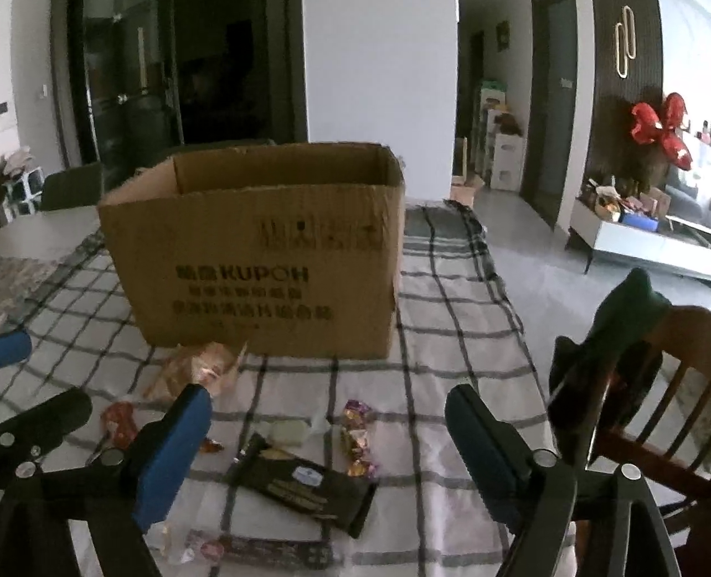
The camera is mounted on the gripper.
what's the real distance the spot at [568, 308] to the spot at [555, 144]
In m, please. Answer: 1.638 m
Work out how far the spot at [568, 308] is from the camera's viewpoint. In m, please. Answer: 1.539 m
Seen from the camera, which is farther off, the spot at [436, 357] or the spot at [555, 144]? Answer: The spot at [555, 144]
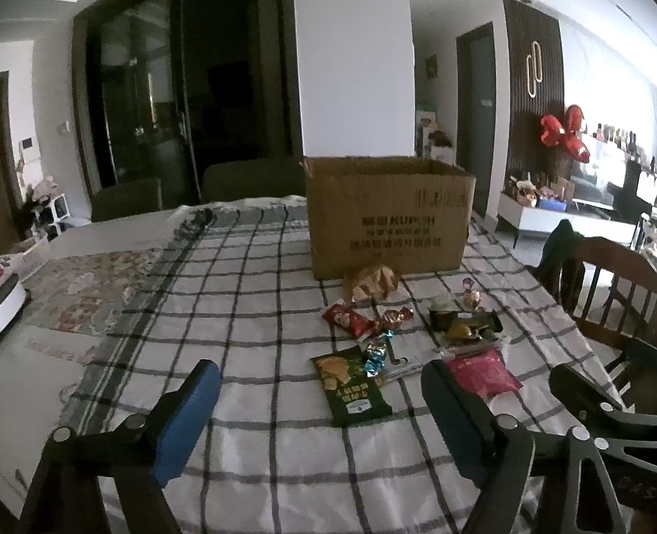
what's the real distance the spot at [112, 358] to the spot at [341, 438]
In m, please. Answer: 0.287 m
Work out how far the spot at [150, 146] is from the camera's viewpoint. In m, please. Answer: 1.487 m
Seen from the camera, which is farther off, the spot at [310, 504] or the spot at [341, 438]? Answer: The spot at [341, 438]
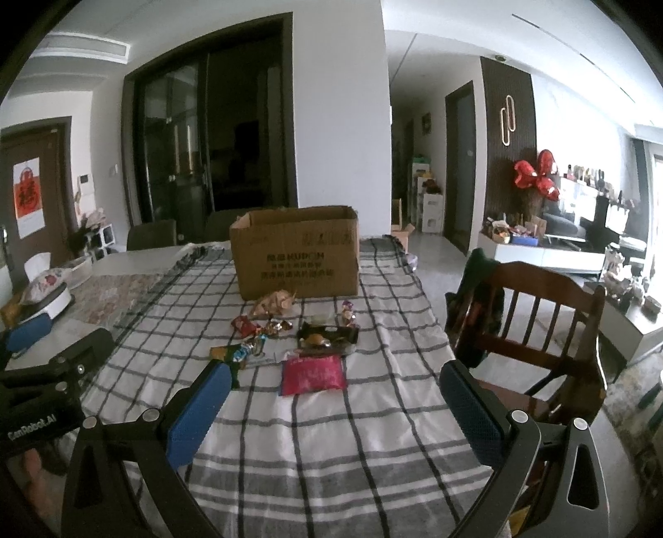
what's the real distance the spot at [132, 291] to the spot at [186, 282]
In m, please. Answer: 0.184 m
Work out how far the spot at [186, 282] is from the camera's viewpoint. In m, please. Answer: 0.579 m
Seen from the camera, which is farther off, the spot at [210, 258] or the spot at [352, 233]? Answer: The spot at [210, 258]
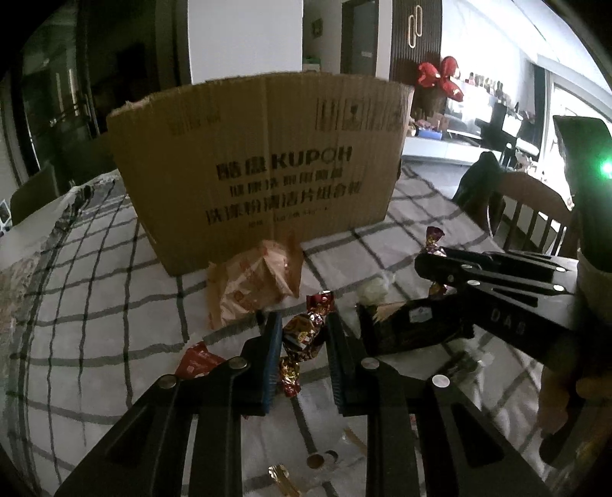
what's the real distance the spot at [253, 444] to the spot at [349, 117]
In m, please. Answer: 0.221 m
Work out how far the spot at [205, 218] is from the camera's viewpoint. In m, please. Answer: 0.161 m
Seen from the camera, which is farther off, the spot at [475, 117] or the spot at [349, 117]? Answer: The spot at [475, 117]
